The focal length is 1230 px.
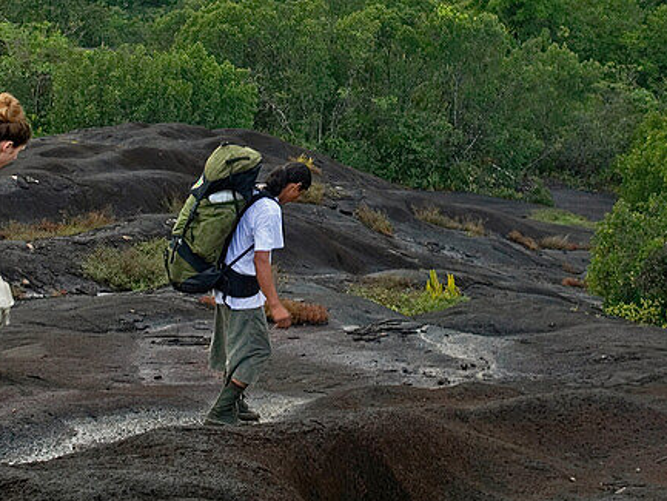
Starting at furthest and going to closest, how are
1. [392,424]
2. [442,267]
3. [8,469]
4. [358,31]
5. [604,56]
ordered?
[604,56]
[358,31]
[442,267]
[392,424]
[8,469]

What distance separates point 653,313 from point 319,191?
10342 mm

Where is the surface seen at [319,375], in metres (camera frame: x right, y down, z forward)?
(-0.13, 1.11, 11.23)

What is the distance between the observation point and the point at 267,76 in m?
35.5

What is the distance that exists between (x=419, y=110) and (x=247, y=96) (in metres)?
6.25

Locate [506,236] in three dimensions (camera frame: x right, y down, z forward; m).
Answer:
(4.12, -0.35, 29.72)

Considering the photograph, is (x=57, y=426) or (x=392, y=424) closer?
(x=392, y=424)

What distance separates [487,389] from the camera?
32.4ft

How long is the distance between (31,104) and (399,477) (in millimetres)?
28904

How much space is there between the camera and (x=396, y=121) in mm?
35958

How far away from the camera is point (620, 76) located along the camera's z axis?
48.9 metres

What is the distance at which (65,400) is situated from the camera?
8.39 m

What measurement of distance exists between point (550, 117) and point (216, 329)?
35875 mm

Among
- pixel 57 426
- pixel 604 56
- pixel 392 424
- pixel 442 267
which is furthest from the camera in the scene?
pixel 604 56

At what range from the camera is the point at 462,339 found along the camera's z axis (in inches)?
569

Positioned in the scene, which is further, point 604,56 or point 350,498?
point 604,56

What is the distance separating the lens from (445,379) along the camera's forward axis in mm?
11972

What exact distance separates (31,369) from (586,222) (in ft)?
85.5

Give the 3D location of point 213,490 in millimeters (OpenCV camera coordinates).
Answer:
(-466, 922, 4847)

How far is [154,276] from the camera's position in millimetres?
16949

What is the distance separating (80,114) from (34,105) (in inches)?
86.4

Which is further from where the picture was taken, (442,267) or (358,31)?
(358,31)

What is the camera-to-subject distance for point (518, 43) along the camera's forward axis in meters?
50.7
